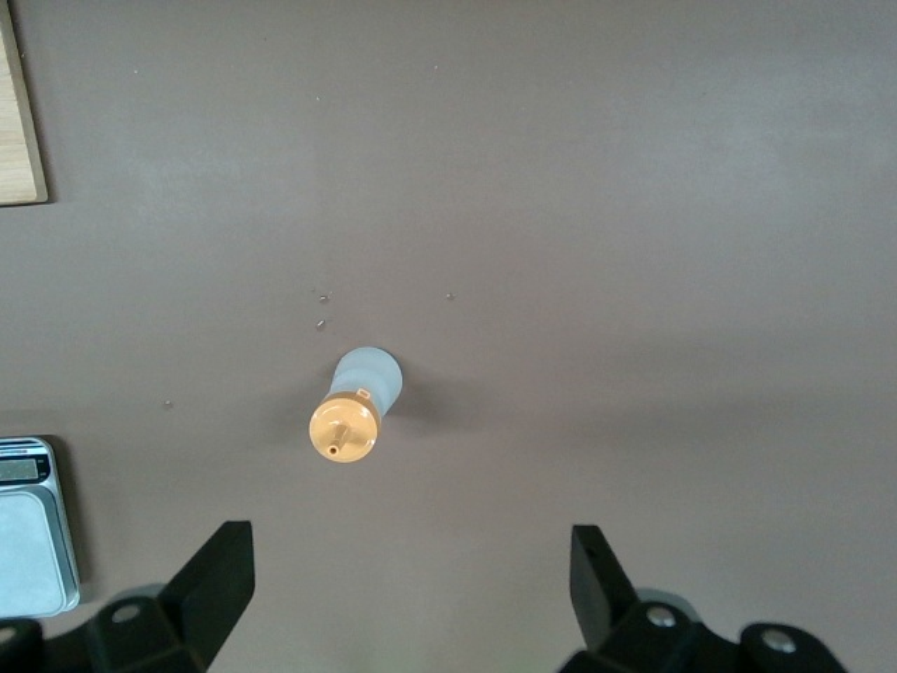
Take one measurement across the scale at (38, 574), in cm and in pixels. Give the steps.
True span ≈ 19.5 cm
Edges: (39, 439), (39, 616)
Span in pixels = 616 - 439 = 177 px
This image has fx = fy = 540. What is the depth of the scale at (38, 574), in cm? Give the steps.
Depth = focal length * true span / span in pixels = 540 * 19.5 / 177 = 59.5 cm
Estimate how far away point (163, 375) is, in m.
0.574
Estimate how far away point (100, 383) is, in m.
0.575
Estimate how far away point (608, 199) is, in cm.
54.5
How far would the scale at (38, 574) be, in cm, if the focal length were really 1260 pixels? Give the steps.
Depth = focal length * true span / span in pixels = 1260 * 19.5 / 177 = 138.8 cm
